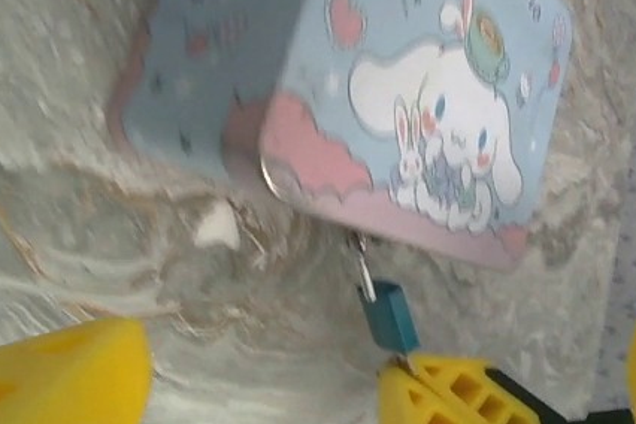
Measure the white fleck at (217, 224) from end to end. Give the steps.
Actual size ≈ 1.7 cm
Edges: (216, 244), (219, 200)
Size in pixels = sqrt((219 - 216)^2 + (244 - 200)^2) = 44 px
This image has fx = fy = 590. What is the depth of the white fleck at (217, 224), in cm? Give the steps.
Distance = focal length * actual size / size in pixels = 590 * 1.7 / 44 = 22.8 cm
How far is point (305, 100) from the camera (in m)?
0.147
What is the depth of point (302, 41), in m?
0.144
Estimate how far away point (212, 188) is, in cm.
22.1
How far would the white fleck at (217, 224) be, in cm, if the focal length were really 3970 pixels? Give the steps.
Distance = focal length * actual size / size in pixels = 3970 * 1.7 / 44 = 153.4 cm
